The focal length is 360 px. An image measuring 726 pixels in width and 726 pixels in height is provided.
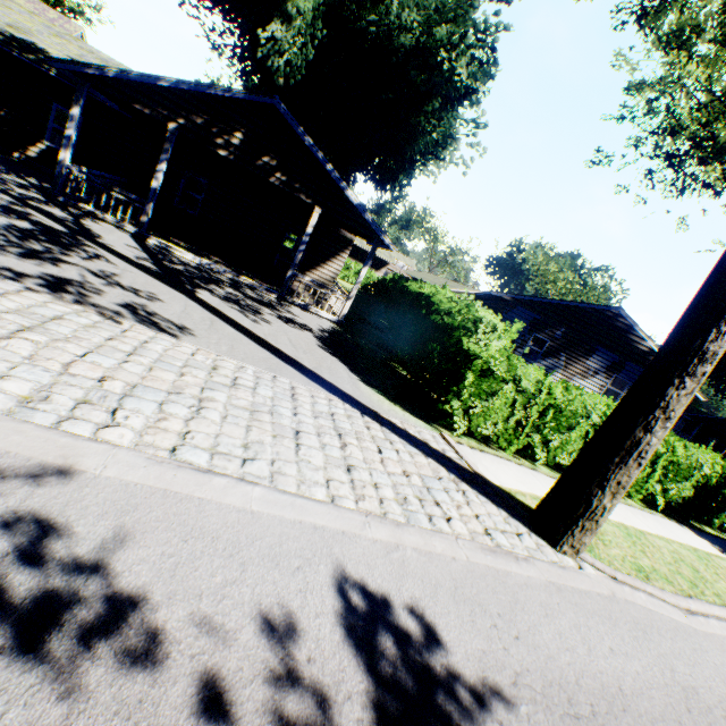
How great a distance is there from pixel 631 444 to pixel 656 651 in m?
2.56

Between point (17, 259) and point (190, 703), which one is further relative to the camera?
point (17, 259)

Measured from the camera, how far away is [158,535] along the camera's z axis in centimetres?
284

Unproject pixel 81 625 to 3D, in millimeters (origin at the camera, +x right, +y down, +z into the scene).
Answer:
(-1647, 1534, 2121)

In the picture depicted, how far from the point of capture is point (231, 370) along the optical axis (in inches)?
243

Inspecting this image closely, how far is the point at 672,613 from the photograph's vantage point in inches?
223

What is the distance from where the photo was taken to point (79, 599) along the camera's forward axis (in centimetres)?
223

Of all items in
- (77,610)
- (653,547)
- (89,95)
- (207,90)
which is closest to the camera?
(77,610)

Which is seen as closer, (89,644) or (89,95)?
(89,644)

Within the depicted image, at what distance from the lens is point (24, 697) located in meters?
1.77

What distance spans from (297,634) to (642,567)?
690 cm

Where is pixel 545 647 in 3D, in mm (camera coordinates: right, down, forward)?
(1855, 2896, 3699)

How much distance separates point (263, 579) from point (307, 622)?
0.47 meters

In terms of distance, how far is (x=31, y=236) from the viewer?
24.8 ft

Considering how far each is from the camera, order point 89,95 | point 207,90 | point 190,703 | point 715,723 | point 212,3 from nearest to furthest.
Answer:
point 190,703
point 715,723
point 207,90
point 89,95
point 212,3

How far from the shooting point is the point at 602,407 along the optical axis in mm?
9477

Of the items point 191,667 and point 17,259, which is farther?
point 17,259

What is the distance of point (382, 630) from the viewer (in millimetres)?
3006

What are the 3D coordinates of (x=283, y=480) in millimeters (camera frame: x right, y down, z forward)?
(-911, 1338, 4137)

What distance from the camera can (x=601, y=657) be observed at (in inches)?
156

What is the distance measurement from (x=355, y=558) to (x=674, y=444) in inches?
458

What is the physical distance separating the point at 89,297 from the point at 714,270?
9657 millimetres

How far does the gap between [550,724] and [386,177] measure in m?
28.6
